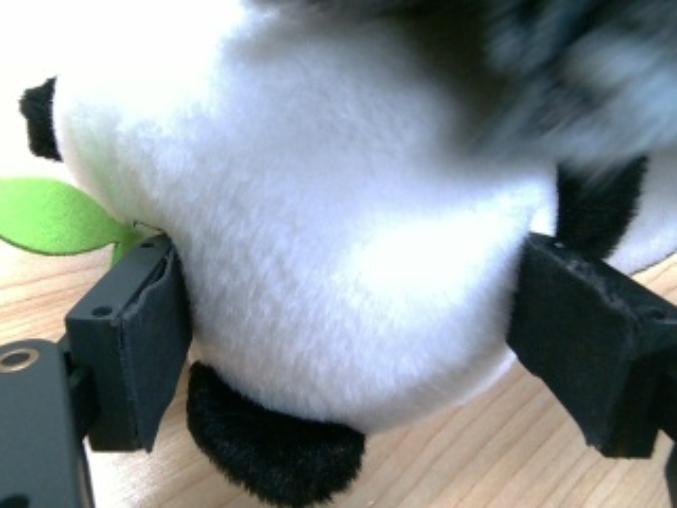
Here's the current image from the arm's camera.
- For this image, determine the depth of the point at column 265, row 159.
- The point at column 265, row 159 sits about 3.8 inches away.
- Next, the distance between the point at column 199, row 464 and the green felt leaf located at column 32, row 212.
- approx 4.5 inches
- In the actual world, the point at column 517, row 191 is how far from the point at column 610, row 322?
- About 1.5 inches, straight-line.
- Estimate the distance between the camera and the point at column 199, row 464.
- Maybe 5.1 inches.
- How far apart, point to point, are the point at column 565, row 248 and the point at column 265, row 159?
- Estimated: 2.4 inches.
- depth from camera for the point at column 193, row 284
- 3.5 inches or so.
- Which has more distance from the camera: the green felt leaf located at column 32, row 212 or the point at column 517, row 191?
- The green felt leaf located at column 32, row 212 is the more distant one.
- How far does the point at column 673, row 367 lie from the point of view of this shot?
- I'd estimate 2.7 inches.
